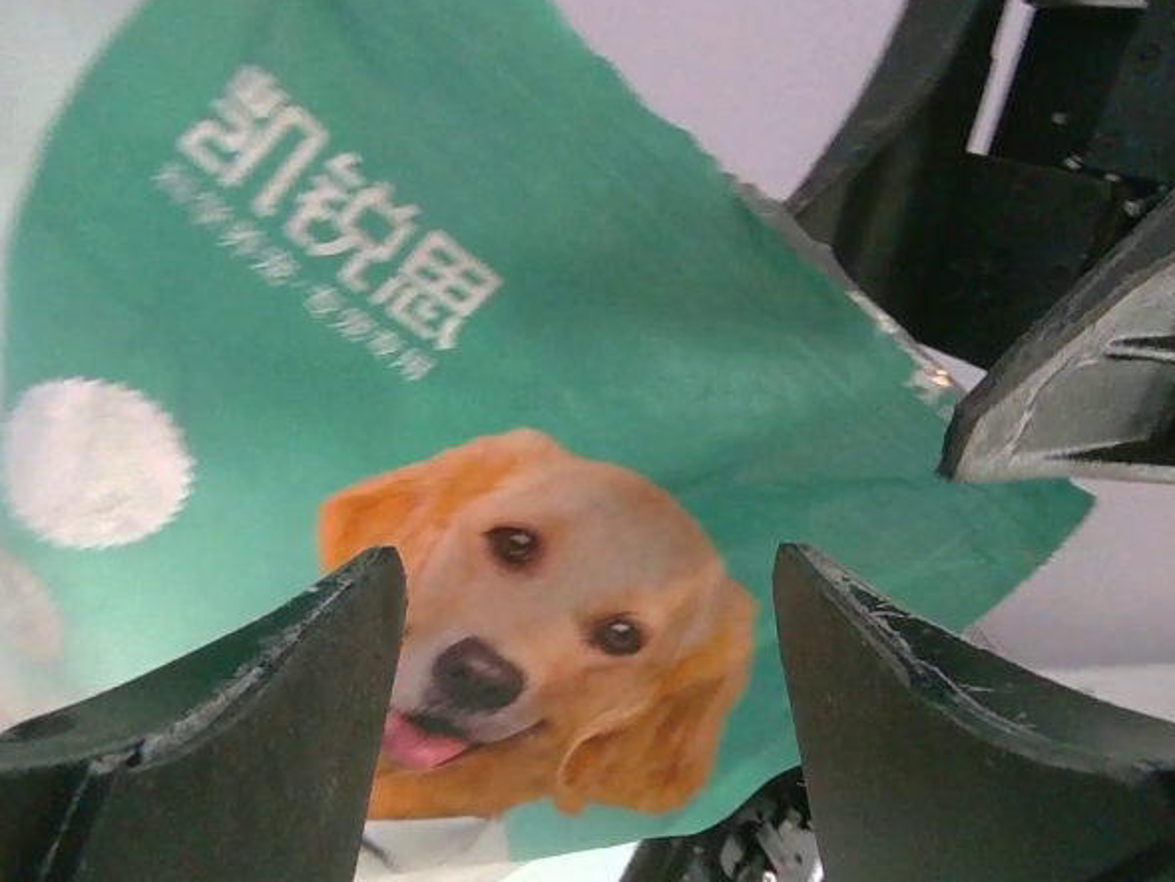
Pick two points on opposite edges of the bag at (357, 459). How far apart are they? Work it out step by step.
Actual span ≈ 19.9 cm
Endpoints: (38, 170), (737, 804)
Apparent span = √((737 − 38)² + (804 − 170)²) = 944 px
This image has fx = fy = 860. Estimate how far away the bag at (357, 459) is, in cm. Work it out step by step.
Depth = focal length × actual span / apparent span = 860 × 19.9 / 944 = 18.1 cm
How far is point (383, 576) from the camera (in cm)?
13.4
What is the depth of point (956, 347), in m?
0.22
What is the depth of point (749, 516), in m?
0.19
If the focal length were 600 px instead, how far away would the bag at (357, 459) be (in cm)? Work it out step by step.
Depth = focal length × actual span / apparent span = 600 × 19.9 / 944 = 12.6 cm
